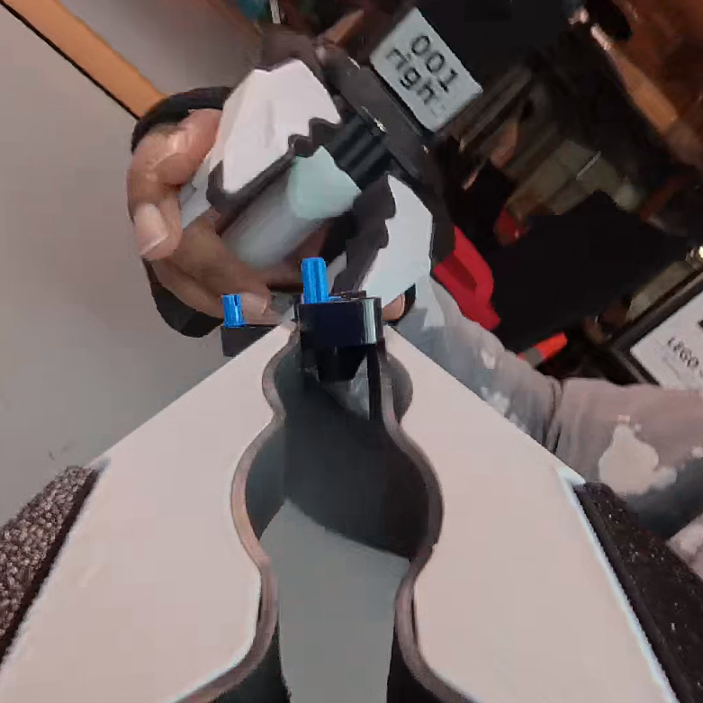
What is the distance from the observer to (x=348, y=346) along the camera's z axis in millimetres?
131

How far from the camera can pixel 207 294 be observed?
0.942 ft

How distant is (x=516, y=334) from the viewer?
1.187m

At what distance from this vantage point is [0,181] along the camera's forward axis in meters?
0.395

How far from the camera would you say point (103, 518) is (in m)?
0.086

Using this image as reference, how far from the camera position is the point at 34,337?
31.0 cm

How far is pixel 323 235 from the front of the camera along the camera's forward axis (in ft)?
0.856

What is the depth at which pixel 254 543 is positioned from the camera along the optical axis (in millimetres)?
83
